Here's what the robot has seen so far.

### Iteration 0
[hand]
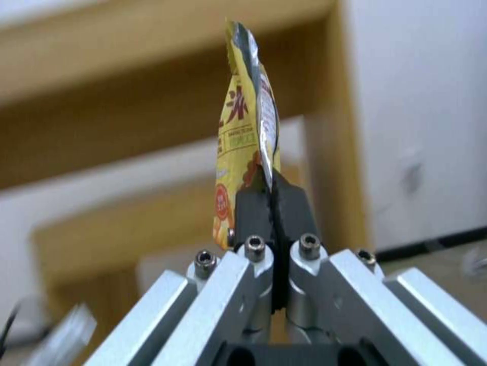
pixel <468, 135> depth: 111 centimetres
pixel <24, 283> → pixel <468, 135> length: 210 centimetres
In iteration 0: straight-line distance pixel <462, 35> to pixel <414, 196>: 56 centimetres
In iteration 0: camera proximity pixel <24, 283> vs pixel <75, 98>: pixel <75, 98>

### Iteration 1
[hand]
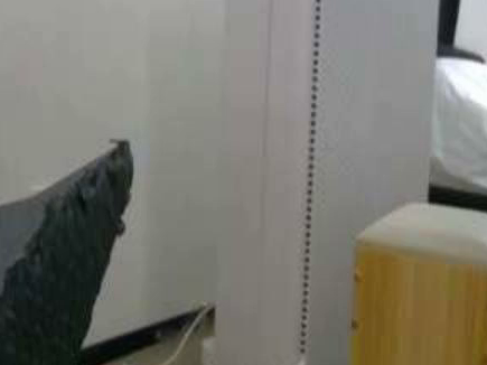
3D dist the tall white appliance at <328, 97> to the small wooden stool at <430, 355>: 47 centimetres
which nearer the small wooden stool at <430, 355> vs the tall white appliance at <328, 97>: the small wooden stool
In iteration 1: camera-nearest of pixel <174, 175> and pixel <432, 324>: pixel <432, 324>
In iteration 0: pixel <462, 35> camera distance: 108 centimetres
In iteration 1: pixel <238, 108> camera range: 126 centimetres
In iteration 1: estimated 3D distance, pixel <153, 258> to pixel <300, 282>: 61 centimetres
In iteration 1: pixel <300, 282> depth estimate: 115 centimetres
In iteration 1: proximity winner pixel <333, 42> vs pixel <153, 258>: pixel <333, 42>
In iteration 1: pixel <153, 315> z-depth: 164 centimetres
